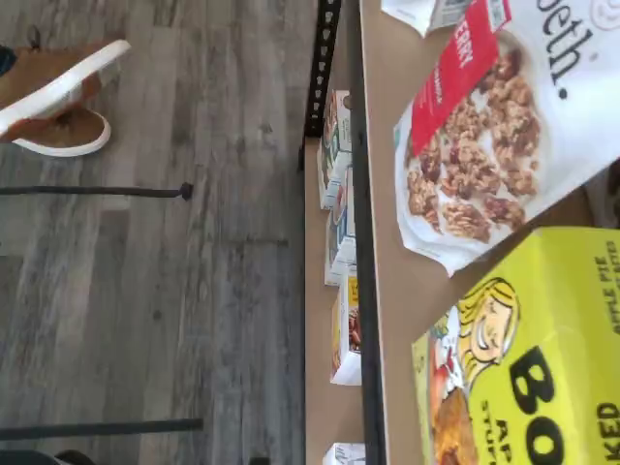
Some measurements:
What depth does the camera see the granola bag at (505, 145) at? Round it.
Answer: ~0.28 meters
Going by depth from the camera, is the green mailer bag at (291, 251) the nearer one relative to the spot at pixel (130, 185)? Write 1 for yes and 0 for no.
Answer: Not in frame
